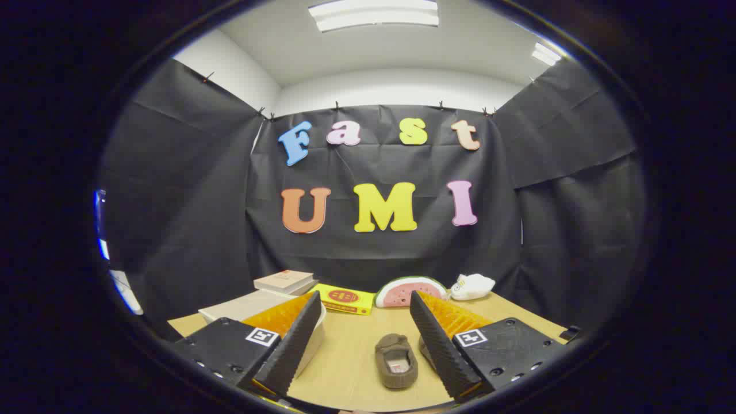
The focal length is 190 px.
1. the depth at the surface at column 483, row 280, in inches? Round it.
24in
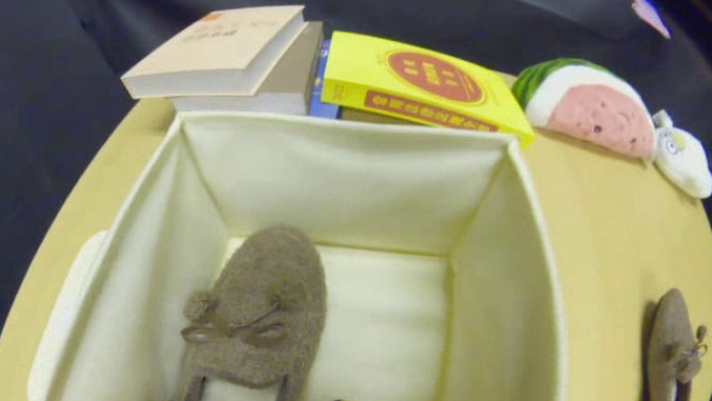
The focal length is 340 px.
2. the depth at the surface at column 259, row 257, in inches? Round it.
8in
